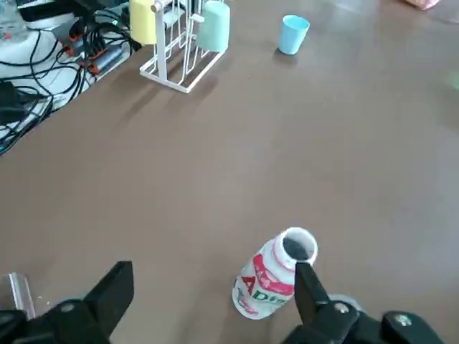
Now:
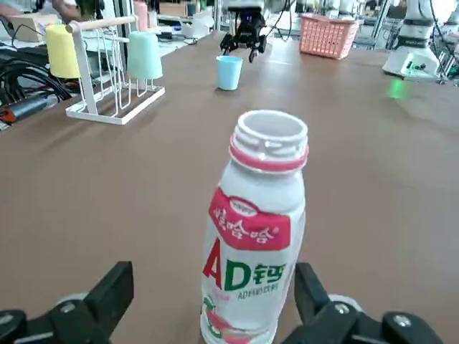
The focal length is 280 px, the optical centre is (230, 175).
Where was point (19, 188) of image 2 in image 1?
[113, 156]
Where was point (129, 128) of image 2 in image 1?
[192, 98]
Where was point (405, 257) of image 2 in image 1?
[381, 270]
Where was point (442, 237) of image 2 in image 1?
[418, 260]
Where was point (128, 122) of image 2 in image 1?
[191, 89]
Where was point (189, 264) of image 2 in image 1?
[230, 245]
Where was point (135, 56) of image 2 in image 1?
[206, 31]
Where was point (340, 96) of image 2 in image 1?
[399, 77]
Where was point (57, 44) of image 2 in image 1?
[140, 16]
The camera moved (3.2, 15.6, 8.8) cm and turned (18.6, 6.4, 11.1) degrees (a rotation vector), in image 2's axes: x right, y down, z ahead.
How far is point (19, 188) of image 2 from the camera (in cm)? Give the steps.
Same point in image 1: (113, 156)
Lens distortion: small
With the camera's turn undone = (113, 156) rotated by (-18.6, -6.4, -11.1) degrees = (75, 279)
Shift in y = 279 - 188 = 91 px
Pixels from centre = 279 - 175 = 104 px
Depth = (focal length * move down - pixels from centre * move ahead) / shift = (280 * 15.6 - 104 * 8.8) / 91 = (4368 - 915.2) / 91 = 3452.8 / 91 = 37.9 cm
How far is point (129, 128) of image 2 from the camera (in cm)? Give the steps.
Same point in image 1: (192, 98)
Lens distortion: small
With the camera's turn undone = (192, 98) rotated by (-18.6, -6.4, -11.1) degrees = (156, 201)
Shift in y = 201 - 128 = 73 px
Pixels from centre = 201 - 175 = 26 px
Depth = (focal length * move down - pixels from centre * move ahead) / shift = (280 * 15.6 - 26 * 8.8) / 73 = (4368 - 228.8) / 73 = 4139.2 / 73 = 56.7 cm
